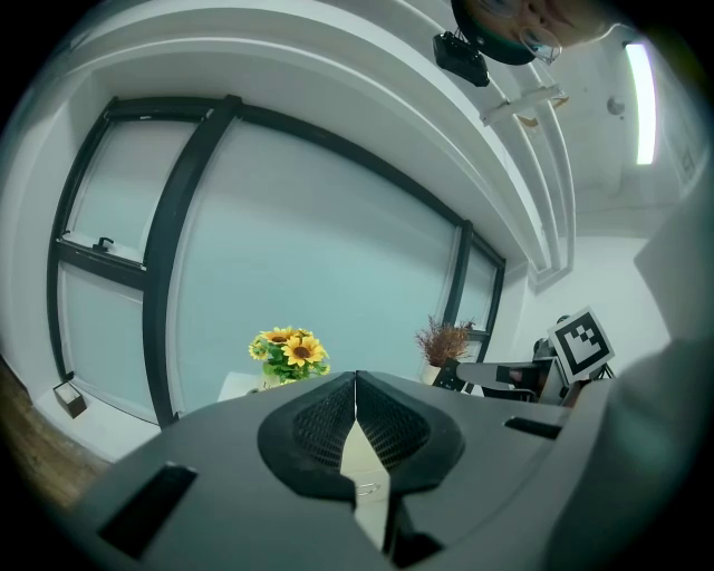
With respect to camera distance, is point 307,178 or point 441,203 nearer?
point 307,178

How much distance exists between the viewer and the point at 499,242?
1229 mm

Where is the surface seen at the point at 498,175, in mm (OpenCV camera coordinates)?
(926, -726, 783)

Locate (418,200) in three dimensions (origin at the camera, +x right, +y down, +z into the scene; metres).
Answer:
(0.412, -0.570, 0.999)

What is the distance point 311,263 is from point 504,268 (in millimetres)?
1993

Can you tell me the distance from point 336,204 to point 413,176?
0.506 meters

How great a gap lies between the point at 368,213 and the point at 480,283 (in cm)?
129.6

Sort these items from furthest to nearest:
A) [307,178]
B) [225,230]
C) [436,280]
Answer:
[436,280] > [307,178] > [225,230]

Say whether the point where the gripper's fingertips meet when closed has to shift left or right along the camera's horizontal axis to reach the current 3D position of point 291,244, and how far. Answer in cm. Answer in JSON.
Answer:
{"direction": "left", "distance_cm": 29.7}

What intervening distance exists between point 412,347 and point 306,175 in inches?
47.44

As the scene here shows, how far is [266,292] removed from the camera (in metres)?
0.687

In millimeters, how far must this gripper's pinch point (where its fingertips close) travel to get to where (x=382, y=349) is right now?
945

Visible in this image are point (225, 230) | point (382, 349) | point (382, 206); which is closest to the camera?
point (225, 230)

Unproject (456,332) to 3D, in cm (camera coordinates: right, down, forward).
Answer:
(35.9, 16.6, 53.9)

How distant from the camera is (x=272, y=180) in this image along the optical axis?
642mm

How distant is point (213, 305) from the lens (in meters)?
0.593

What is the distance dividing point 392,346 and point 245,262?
923 mm

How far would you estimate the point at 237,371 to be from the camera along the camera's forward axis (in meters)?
0.649

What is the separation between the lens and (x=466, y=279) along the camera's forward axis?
4.187ft

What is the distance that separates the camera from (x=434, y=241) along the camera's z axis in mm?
1089

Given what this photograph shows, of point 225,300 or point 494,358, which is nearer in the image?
point 225,300

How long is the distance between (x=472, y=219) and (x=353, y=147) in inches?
38.62

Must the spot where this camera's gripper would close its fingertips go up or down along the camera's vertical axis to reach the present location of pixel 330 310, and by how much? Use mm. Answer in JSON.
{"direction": "down", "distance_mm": 67}

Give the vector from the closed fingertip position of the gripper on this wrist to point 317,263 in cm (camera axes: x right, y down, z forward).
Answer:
(-19.0, -16.0, 66.2)

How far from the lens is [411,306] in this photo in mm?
1046

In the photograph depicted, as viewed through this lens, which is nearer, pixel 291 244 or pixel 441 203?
pixel 291 244

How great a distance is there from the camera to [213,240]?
570mm
